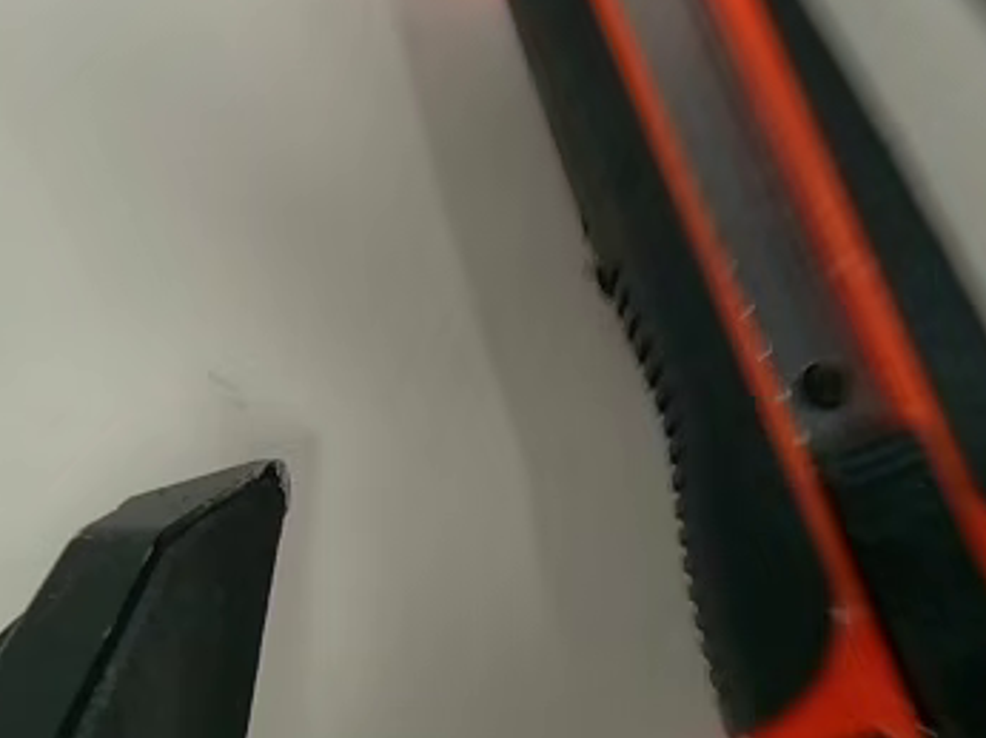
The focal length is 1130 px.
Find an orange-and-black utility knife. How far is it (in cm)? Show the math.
Pixel: (847, 443)
Endpoints: (665, 416), (979, 321)
Span in the image = sqrt((979 - 665)**2 + (416 - 321)**2) = 328 px
True span ~ 3.1 cm
Depth = focal length * true span / span in the image = 1130 * 3.1 / 328 = 10.7 cm
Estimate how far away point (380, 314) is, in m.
0.114
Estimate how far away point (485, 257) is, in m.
0.115
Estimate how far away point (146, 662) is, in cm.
7.0
